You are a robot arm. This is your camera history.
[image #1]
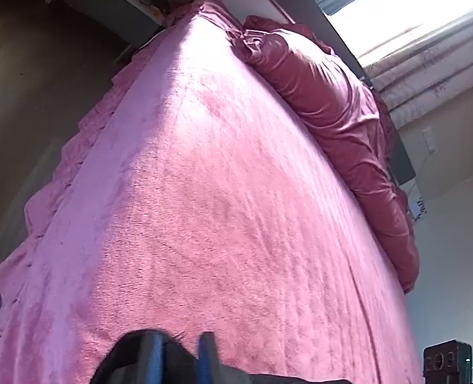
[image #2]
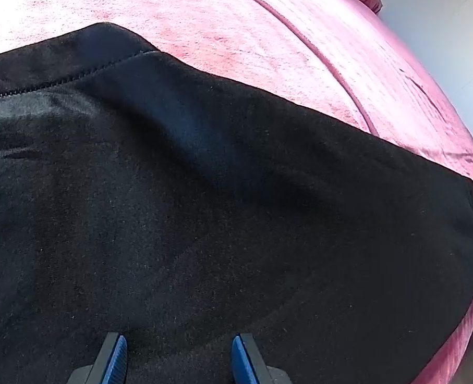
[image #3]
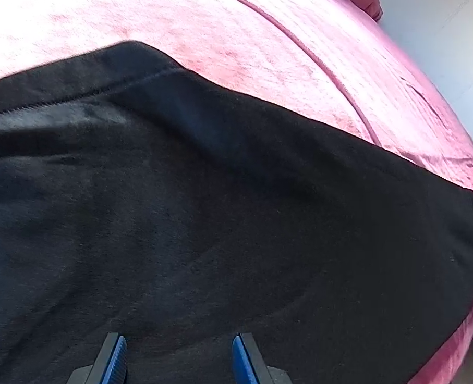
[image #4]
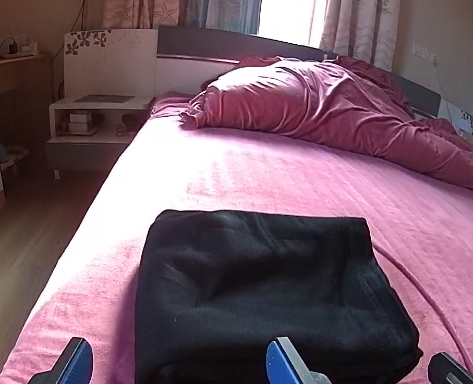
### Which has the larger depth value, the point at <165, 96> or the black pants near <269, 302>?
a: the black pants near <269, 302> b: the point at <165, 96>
b

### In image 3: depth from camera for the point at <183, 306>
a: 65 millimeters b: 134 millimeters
b

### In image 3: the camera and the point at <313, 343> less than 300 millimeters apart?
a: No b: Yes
b

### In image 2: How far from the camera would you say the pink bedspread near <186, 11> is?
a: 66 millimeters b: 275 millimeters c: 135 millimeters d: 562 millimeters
b

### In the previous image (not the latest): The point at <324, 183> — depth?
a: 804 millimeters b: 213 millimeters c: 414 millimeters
b

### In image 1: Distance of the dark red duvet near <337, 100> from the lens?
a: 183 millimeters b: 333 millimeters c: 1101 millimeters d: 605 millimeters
c

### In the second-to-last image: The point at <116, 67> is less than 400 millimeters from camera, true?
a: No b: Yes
b

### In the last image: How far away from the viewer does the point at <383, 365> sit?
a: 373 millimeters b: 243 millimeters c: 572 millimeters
b

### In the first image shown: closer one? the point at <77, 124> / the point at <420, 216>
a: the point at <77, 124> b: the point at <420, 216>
a

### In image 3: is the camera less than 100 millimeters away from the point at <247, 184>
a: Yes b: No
b

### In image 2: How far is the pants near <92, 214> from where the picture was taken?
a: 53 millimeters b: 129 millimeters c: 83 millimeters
b

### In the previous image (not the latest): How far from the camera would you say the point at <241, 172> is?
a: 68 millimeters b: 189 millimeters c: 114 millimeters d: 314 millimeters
b

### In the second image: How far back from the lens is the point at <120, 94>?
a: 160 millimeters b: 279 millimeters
a

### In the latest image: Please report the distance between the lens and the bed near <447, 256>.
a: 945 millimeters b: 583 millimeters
b

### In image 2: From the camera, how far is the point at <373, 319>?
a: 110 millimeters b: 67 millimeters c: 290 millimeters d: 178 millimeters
d

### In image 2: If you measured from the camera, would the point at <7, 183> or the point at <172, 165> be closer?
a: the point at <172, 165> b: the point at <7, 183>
b

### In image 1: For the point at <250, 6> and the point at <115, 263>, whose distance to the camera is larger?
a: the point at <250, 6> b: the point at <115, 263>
a

